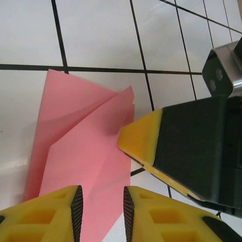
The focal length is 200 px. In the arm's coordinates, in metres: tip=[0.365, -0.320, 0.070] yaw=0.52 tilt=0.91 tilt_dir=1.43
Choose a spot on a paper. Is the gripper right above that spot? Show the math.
Paper: at (81, 146)
Where the gripper would land: (50, 184)
Error right in the picture ≈ 0.024 m
Error up in the picture ≈ 0.029 m
Picture right, in the arm's axes = (cos(yaw), sin(yaw)) = (cos(0.52), sin(0.52)) = (0.868, 0.497)
Picture up, in the arm's axes = (-sin(yaw), cos(yaw)) = (-0.497, 0.868)
Move = error right × picture right + error up × picture up = 0.024 × (0.868, 0.497) + 0.029 × (-0.497, 0.868) = (0.006, 0.037) m
Goal = tip + move = (0.365, -0.320) + (0.006, 0.037) = (0.371, -0.283) m
Length of the move = √(0.006² + 0.037²) = 0.037 m
Lined up (within 0.02 m)? 0.037 ≥ 0.02, so no
